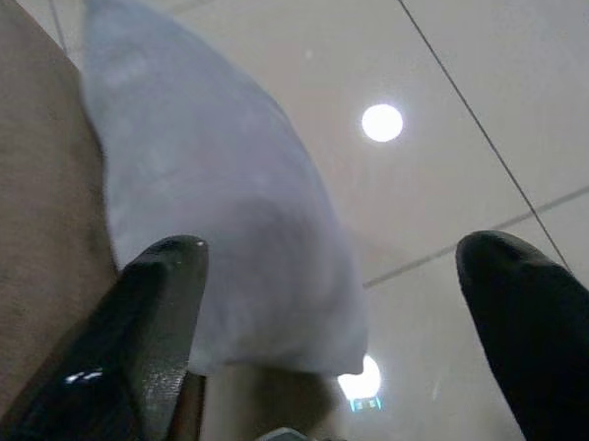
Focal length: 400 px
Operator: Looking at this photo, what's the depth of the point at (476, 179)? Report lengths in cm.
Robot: 57.0 cm
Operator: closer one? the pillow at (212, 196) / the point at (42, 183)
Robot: The pillow at (212, 196)
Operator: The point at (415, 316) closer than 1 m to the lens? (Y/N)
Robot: Y
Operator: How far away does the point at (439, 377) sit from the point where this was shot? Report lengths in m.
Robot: 0.510 m
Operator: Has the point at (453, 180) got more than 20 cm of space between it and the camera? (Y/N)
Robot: Y
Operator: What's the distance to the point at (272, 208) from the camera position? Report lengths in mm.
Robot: 197 mm
